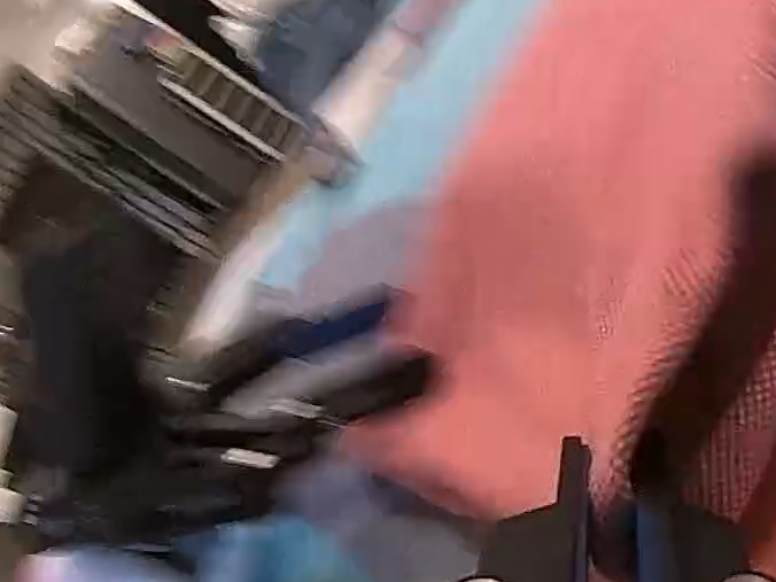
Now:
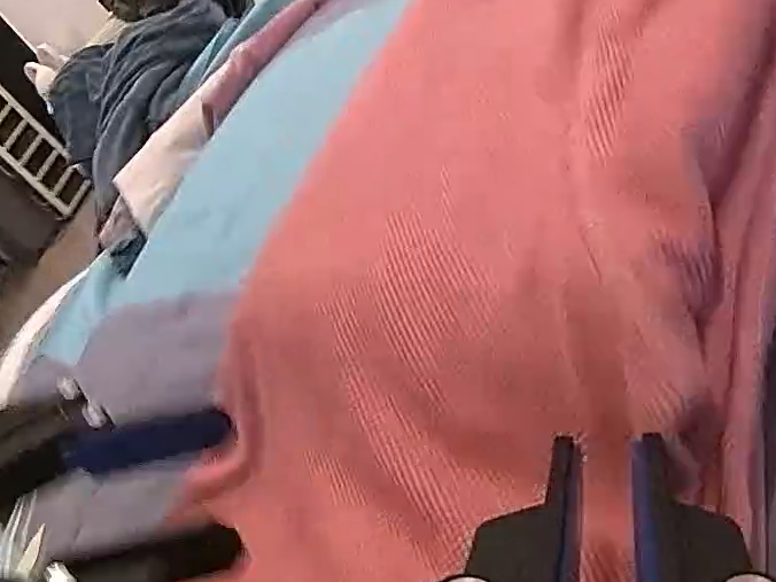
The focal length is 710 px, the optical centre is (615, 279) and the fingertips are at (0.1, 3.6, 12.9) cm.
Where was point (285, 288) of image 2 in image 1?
[472, 191]
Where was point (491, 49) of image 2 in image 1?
out of view
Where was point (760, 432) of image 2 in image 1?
out of view
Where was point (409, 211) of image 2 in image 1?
[591, 103]
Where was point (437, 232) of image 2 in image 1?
[616, 119]
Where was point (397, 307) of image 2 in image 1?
[573, 194]
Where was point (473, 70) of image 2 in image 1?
out of view
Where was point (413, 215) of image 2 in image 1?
[595, 106]
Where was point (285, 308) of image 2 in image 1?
[471, 209]
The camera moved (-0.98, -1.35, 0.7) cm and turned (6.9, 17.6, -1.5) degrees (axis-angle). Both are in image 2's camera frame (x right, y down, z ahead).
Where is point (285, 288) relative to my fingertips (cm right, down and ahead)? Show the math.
Match in image 1: (472, 191)
Lens distortion: too large to triangulate
Depth by eye ~ 18.7 cm
Right of the camera ~ -9.4 cm
Down from the camera ~ 0.3 cm
From the fingertips = (right, down, depth) - fingertips = (-9.4, 0.3, 18.7) - (0.1, 3.6, 12.9) = (-9.5, -3.3, 5.8) cm
Would the fingertips close on that exact spot? no
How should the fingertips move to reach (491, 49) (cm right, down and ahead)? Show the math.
Match in image 1: out of view, so can't triangulate
Depth by eye ~ 22.7 cm
Right of the camera ~ -4.1 cm
Down from the camera ~ -7.7 cm
From the fingertips = (right, down, depth) - fingertips = (-4.1, -7.7, 22.7) - (0.1, 3.6, 12.9) = (-4.2, -11.3, 9.8) cm
Would the fingertips close on that exact spot? no
